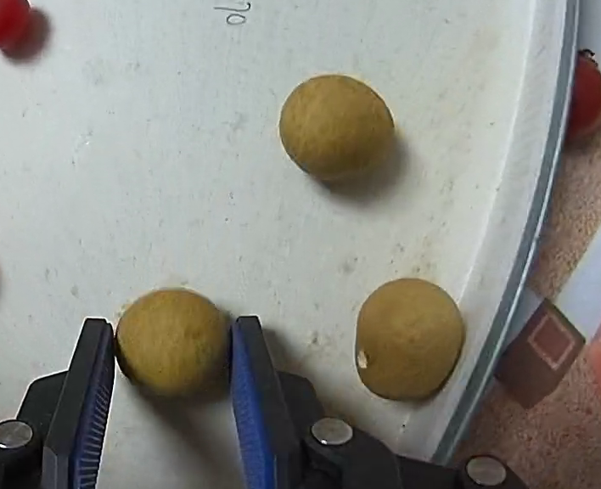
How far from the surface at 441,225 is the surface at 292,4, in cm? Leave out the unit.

7.2

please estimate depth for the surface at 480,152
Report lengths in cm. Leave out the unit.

13.2

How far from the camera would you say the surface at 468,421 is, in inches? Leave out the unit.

3.9

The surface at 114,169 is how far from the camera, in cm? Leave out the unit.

13.4

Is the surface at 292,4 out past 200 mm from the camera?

No.

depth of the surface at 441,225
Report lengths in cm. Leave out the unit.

13.1

